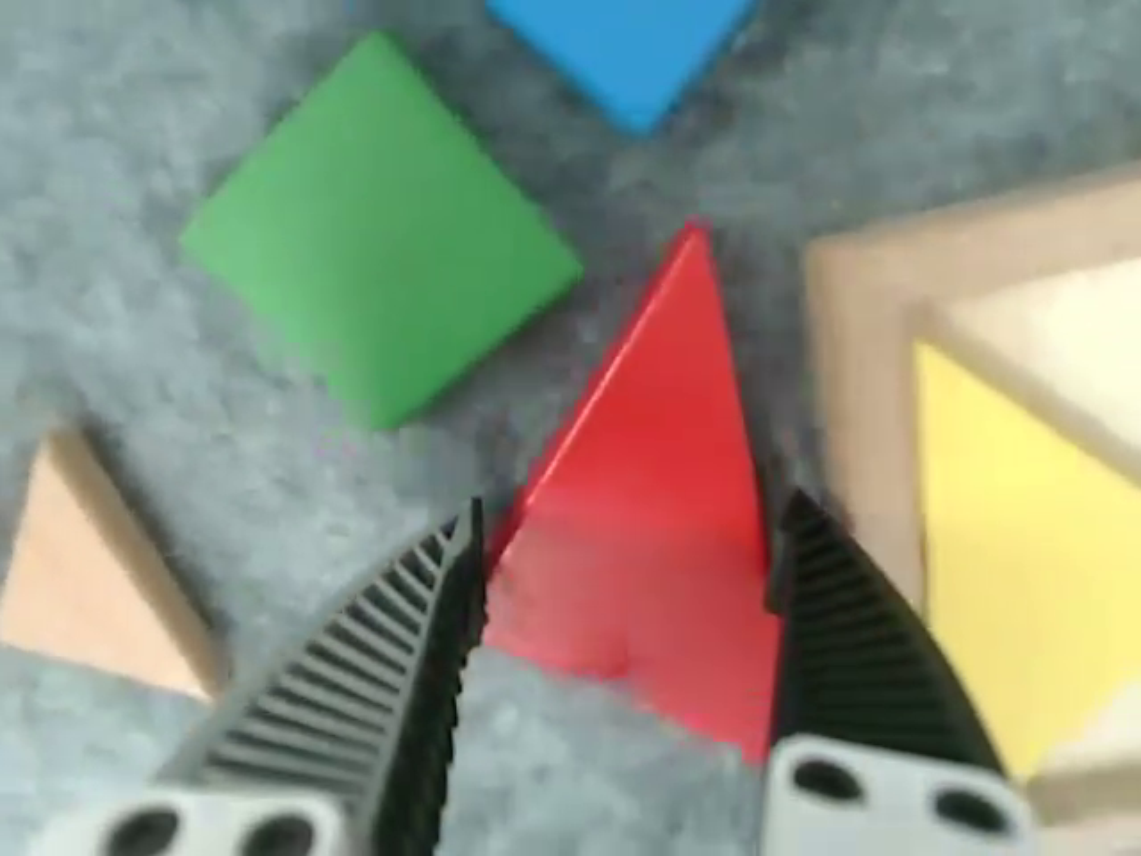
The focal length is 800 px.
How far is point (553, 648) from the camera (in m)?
0.122
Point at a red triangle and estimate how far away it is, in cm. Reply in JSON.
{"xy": [632, 557], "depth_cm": 11.4}
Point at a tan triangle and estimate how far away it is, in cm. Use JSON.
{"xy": [93, 598], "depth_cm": 11.3}
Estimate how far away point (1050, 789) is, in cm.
13.9
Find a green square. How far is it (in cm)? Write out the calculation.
Pixel: (369, 230)
Endpoints: (272, 130), (490, 348)
Size in the image = √((490 − 272)² + (348 − 130)²) = 308 px
Actual size ≈ 3.4 cm
Distance = focal length × actual size / size in the image = 800 × 3.4 / 308 = 8.8 cm
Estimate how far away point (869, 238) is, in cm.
9.9
